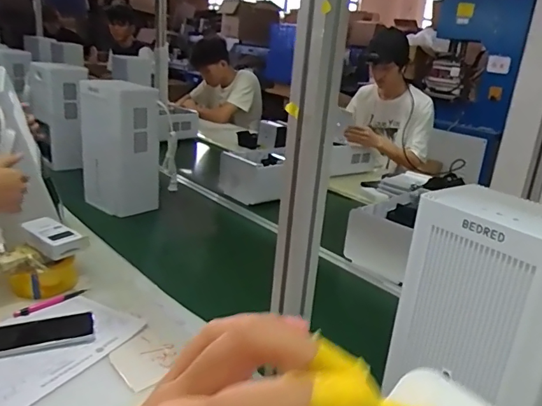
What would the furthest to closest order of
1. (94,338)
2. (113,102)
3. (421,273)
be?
(113,102), (94,338), (421,273)

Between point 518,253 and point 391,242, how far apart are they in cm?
67.4

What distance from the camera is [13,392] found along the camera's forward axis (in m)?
0.664

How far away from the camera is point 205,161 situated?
261.1 centimetres

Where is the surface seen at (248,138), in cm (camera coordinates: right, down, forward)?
(-10.9, -31.5, 224.4)

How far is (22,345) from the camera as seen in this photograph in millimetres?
760

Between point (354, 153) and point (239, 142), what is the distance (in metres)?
0.605

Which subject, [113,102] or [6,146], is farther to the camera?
[113,102]

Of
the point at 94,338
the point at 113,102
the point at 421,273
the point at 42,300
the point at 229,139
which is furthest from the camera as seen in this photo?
the point at 229,139

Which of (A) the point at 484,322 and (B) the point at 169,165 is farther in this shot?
(B) the point at 169,165

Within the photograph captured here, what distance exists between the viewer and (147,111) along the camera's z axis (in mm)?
1307

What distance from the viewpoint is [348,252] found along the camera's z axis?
3.796 feet

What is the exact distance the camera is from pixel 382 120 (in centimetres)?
214.3

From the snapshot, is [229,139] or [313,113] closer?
[313,113]

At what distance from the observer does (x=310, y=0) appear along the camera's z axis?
1.562 ft

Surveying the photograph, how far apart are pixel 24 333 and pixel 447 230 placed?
689mm

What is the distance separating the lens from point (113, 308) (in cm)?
87.3

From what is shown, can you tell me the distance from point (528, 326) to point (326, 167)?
4.928ft

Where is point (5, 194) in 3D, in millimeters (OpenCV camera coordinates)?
(-484, -16, 875)

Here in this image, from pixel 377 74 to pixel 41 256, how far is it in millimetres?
1522

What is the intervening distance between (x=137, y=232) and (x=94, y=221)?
12.4 centimetres

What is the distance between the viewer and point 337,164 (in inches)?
76.36

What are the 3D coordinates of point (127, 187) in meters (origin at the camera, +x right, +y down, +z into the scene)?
(-0.427, -0.047, 1.407)
